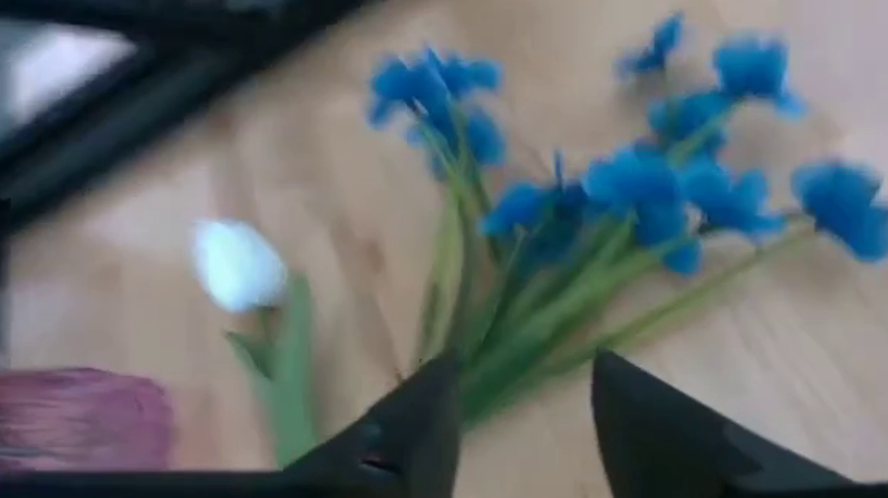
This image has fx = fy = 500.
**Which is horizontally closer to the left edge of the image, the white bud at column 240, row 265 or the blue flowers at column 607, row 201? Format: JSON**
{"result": "the white bud"}

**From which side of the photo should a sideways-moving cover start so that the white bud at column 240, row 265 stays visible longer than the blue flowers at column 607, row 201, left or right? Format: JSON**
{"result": "right"}

